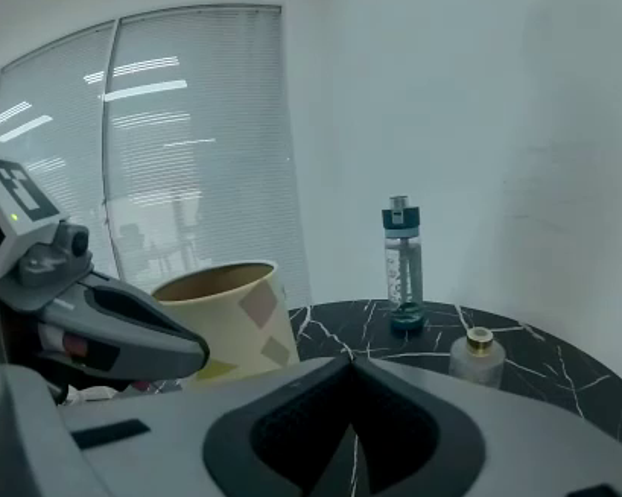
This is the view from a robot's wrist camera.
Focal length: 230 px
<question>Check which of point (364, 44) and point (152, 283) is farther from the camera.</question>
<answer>The farther one is point (152, 283).</answer>
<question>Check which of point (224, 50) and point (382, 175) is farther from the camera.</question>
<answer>The farther one is point (224, 50).</answer>
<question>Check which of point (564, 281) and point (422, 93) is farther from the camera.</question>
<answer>The farther one is point (422, 93).</answer>
